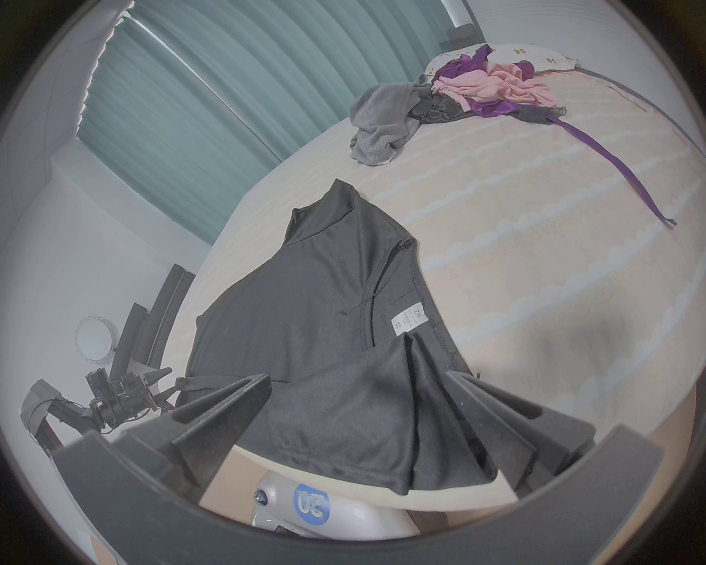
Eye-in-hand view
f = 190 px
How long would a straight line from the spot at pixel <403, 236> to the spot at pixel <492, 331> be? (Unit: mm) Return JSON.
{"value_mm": 133}
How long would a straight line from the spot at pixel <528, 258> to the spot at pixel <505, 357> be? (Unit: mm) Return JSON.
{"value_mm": 87}
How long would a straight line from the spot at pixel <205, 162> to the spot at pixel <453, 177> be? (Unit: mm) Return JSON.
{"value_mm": 2144}
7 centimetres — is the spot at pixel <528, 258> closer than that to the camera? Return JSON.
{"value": false}
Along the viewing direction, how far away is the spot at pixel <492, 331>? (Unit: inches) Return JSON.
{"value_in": 4.8}
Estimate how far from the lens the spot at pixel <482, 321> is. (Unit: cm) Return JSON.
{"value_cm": 13.0}
